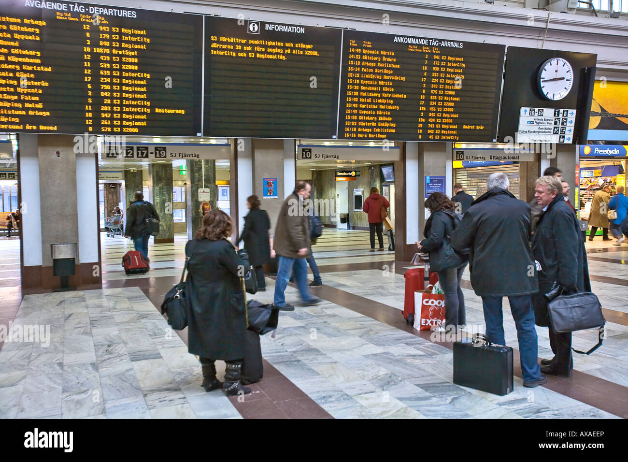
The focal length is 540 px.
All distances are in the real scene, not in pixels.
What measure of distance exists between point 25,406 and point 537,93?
11206mm

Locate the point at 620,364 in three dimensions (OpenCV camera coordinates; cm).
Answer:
(278, 121, 493)

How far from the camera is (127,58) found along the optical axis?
8875 millimetres

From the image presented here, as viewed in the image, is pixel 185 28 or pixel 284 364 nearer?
pixel 284 364

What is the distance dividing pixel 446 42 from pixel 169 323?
892 cm

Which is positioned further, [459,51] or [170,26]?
[459,51]

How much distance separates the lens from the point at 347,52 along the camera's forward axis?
10203 millimetres

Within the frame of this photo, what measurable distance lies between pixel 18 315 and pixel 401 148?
8268 millimetres

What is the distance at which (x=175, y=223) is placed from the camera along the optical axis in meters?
26.0

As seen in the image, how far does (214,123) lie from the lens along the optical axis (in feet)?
31.6

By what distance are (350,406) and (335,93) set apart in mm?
7468

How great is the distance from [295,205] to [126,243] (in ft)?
47.7

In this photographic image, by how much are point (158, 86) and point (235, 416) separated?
6.81 m

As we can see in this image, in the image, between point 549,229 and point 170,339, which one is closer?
point 549,229

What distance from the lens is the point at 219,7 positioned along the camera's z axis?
1006 cm

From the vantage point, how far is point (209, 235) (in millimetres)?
4078

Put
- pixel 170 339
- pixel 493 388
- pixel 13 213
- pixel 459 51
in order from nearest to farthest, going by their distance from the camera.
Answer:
pixel 493 388
pixel 170 339
pixel 459 51
pixel 13 213

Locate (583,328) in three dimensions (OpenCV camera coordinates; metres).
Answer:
(2.05, 0.74, 4.12)

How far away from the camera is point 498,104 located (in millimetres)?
11602

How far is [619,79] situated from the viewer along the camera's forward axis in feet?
46.0

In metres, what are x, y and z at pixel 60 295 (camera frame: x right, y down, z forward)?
(-4.06, 1.03, 8.70)

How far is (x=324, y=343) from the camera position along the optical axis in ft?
18.7

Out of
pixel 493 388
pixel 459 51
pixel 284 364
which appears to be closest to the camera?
pixel 493 388
